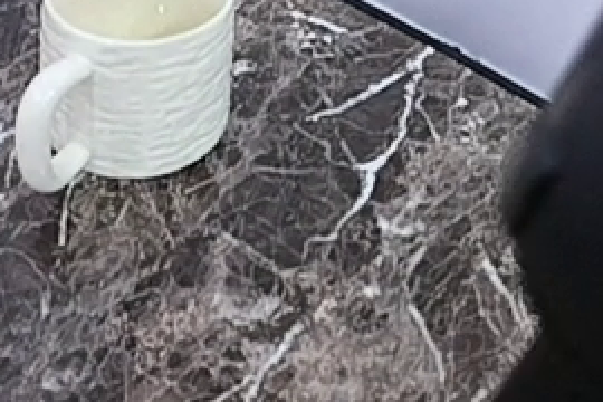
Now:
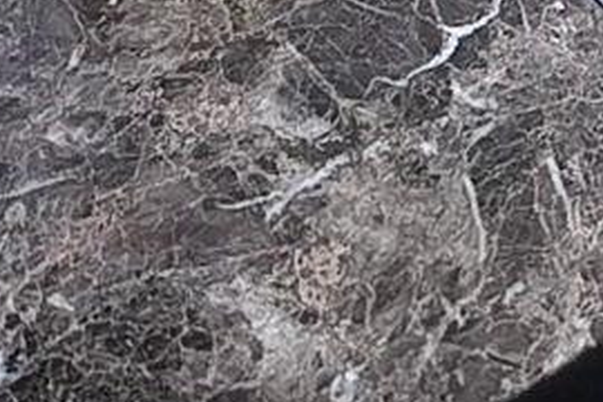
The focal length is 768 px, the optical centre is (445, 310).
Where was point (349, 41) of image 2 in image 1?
[276, 211]
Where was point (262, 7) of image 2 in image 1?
[192, 205]
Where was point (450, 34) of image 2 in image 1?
[366, 171]
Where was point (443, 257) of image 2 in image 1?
[407, 389]
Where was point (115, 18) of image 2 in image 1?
[68, 258]
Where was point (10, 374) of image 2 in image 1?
out of view
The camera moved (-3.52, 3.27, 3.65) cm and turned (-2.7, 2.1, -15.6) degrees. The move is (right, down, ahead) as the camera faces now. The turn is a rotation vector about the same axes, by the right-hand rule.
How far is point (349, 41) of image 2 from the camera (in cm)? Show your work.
In image 1: (276, 211)
Lens distortion: too large to triangulate
Depth by eye ≈ 33.1 cm
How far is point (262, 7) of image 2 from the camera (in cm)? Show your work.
In image 1: (192, 205)
Lens distortion: too large to triangulate
Depth by eye ≈ 31.5 cm
